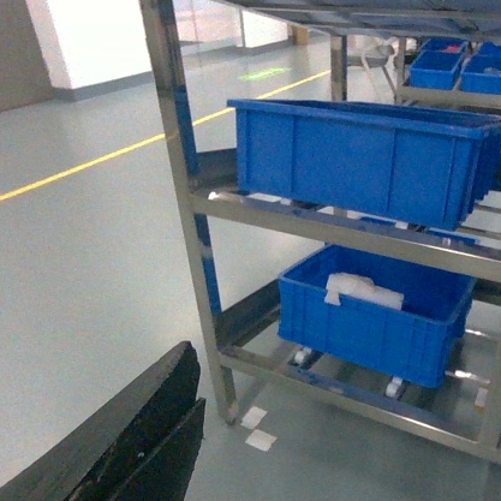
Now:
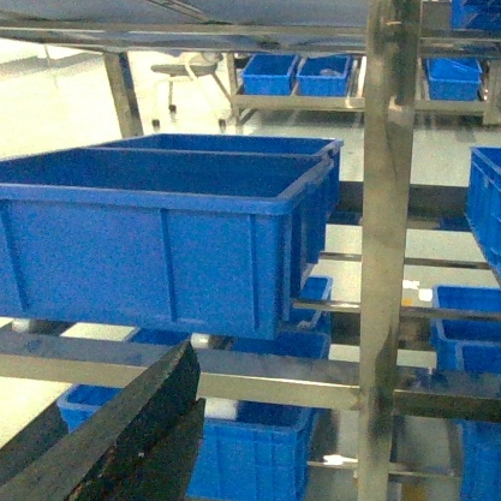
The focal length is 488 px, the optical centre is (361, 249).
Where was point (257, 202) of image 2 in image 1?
[460, 128]
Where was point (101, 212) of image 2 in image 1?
[356, 128]
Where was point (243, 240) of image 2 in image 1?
[446, 156]
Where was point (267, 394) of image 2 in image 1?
[446, 263]
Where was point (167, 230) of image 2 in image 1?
[397, 144]
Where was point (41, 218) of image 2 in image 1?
[317, 130]
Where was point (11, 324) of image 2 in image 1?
[280, 201]
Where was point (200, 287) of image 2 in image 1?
[410, 187]
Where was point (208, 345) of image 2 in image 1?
[407, 230]
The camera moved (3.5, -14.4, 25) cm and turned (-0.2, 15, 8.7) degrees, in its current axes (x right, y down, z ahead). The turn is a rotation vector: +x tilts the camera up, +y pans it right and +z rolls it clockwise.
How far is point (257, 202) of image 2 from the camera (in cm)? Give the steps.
Match in image 1: (460, 128)
Lens distortion: small
Corrected for the turn = (460, 128) rotated by (0.2, -15, -8.7) degrees = (312, 124)
Parallax in y = 124 - 202 = -78 px
Pixels from centre = 124 - 249 = -125 px
Depth = (focal length · move down - pixels from centre · move ahead) / parallax = (488 · (-14.4) - (-125) · 25) / (-78) = (-7027.2 - (-3125)) / (-78) = -3902.2 / (-78) = 50.0 cm
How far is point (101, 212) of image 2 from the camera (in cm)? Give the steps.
Match in image 1: (356, 128)
Lens distortion: small
Corrected for the turn = (356, 128) rotated by (0.2, -15, -8.7) degrees = (206, 133)
Parallax in x = 206 - 101 = 105 px
Pixels from centre = 206 - 361 = -155 px
Depth = (focal length · move right - pixels from centre · move ahead) / parallax = (488 · 3.5 - (-155) · 25) / 105 = (1708 - (-3875)) / 105 = 5583 / 105 = 53.2 cm
